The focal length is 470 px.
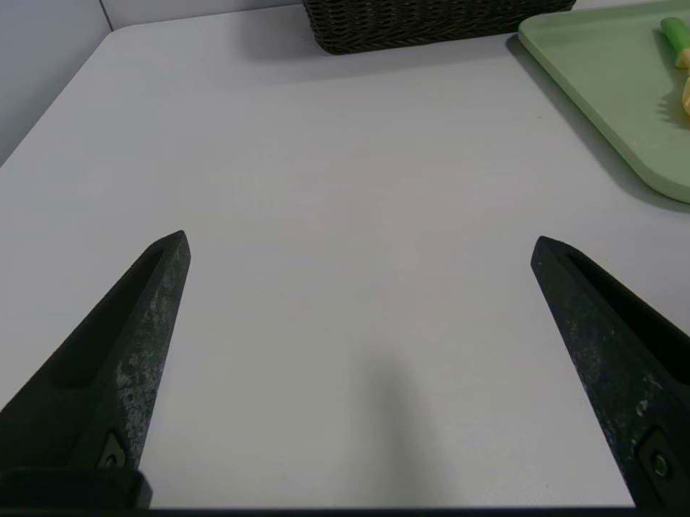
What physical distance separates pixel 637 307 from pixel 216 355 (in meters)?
0.167

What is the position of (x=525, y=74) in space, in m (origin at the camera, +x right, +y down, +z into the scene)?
(0.143, -0.147, 0.376)

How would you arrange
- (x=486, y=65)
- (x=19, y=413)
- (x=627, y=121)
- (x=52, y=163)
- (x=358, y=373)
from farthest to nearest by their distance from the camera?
(x=486, y=65) > (x=52, y=163) > (x=627, y=121) > (x=358, y=373) > (x=19, y=413)

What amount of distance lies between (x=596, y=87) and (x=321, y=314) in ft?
0.900

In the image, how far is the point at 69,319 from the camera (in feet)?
0.756

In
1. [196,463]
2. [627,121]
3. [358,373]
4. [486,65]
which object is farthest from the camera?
[486,65]

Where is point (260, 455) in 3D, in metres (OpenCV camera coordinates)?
(-0.032, 0.075, 0.174)

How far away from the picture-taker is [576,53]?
1.267 ft

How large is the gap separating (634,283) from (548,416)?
0.086m

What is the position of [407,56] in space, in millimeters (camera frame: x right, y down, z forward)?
(56, -182, 421)

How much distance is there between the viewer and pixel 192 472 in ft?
0.561

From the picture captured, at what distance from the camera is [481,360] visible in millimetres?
197

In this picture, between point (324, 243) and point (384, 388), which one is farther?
point (324, 243)

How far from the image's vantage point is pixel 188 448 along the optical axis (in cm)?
17.8

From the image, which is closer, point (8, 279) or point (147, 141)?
point (8, 279)

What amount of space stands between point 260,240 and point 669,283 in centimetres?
20.2

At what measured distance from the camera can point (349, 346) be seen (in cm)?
20.6

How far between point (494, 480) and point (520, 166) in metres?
0.193

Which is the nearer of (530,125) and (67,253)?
(67,253)

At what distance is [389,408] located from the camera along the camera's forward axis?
7.27 inches

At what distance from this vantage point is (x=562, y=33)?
418 mm

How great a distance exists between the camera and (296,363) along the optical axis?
202 mm

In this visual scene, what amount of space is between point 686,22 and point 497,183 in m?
0.286
